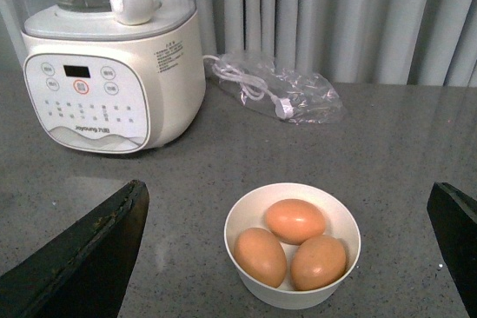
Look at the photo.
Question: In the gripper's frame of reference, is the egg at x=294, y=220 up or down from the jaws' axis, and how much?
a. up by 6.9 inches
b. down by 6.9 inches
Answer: b

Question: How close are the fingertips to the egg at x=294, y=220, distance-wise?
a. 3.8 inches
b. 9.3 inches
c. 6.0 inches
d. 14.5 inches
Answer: b

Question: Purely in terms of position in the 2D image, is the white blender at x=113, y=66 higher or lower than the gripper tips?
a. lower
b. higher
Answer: b

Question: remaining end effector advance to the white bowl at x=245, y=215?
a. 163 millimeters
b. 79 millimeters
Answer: a

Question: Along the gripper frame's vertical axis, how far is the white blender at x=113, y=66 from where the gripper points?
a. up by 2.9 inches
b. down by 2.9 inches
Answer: b

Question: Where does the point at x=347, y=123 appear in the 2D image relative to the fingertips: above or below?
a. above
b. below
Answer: a

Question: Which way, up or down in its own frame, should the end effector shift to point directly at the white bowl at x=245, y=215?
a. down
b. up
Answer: a

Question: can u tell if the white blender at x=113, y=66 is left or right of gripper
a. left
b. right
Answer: a

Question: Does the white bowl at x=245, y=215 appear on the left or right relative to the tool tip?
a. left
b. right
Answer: a

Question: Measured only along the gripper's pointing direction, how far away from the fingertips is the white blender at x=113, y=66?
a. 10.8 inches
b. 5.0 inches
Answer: a

